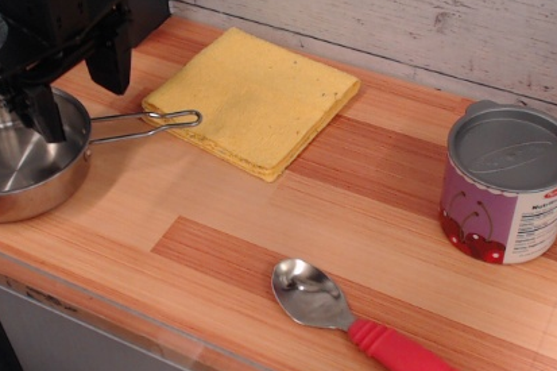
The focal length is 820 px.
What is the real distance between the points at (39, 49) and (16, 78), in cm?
2.1
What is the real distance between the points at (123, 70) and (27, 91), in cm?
7.6
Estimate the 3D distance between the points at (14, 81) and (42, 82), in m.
0.015
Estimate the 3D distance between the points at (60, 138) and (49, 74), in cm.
4.3
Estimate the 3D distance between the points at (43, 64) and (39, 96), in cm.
2.4
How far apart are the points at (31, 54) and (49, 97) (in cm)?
2.8
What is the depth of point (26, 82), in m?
0.452
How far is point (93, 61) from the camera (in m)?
0.516
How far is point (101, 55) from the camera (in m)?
0.506
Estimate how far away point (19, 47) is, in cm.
44.9
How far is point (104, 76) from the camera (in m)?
0.520
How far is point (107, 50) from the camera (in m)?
0.498
